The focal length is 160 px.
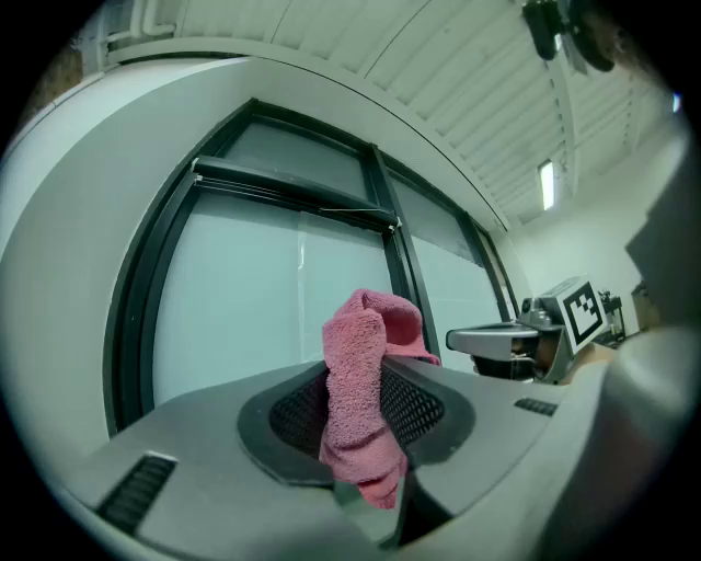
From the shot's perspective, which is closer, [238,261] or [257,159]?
[238,261]

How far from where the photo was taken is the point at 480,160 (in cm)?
138.3

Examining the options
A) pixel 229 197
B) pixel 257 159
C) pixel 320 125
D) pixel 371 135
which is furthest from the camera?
pixel 371 135

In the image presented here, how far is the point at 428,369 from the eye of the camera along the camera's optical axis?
3.00 inches

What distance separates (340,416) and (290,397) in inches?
1.79

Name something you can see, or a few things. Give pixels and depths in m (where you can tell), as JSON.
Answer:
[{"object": "cloth", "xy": [358, 384], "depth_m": 0.092}, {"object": "glass", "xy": [241, 307]}]

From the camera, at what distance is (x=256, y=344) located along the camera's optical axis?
0.373 m

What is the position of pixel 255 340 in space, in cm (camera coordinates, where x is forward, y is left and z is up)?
(37.6, 25.0, -16.0)

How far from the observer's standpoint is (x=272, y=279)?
46.6 cm

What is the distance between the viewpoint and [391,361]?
0.094 m

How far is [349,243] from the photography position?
0.698m

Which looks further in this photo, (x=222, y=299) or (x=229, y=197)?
(x=229, y=197)

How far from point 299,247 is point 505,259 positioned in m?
3.409

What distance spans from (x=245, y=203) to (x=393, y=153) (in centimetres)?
141.4

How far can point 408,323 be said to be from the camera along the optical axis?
4.73 inches

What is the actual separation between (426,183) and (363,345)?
2060 millimetres

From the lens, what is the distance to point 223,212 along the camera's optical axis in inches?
17.83

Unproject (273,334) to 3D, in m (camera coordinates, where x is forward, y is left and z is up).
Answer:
(0.405, 0.213, -0.152)
